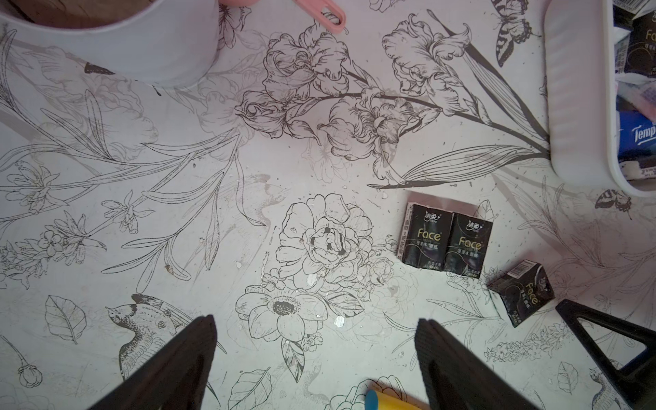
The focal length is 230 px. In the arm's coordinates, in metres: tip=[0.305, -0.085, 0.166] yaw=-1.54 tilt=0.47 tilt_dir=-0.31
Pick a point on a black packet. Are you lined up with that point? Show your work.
Black packet: pixel (427, 222)
Where the gripper would land: (294, 247)
Gap right in the picture ≈ 0.137 m
Gap up in the picture ≈ 0.025 m
Picture right, in the arm's axes = (cos(yaw), sin(yaw)) = (cos(-1.54), sin(-1.54)) = (0.031, -1.000)
Picture up, in the arm's axes = (-sin(yaw), cos(yaw)) = (1.000, 0.031)
Move = gap right * picture right + gap up * picture up = 0.137 * (0.031, -1.000) + 0.025 * (1.000, 0.031) = (0.029, -0.136) m
Goal = tip + move = (0.305, -0.085) + (0.029, -0.136) = (0.334, -0.221) m
Length of the move = sqrt(0.029^2 + (-0.136)^2) = 0.139 m
Lined up (within 0.02 m)? 0.139 >= 0.02, so no
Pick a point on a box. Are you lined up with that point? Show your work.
Box: pixel (470, 229)
Where the gripper would land: (294, 247)
Gap right in the picture ≈ 0.187 m
Gap up in the picture ≈ 0.017 m
Picture right, in the arm's axes = (cos(yaw), sin(yaw)) = (cos(-1.54), sin(-1.54)) = (0.031, -1.000)
Picture up, in the arm's axes = (-sin(yaw), cos(yaw)) = (1.000, 0.031)
Move = gap right * picture right + gap up * picture up = 0.187 * (0.031, -1.000) + 0.017 * (1.000, 0.031) = (0.023, -0.186) m
Goal = tip + move = (0.305, -0.085) + (0.023, -0.186) = (0.328, -0.271) m
Length of the move = sqrt(0.023^2 + (-0.186)^2) = 0.187 m
Lined up (within 0.02 m)? 0.187 >= 0.02, so no
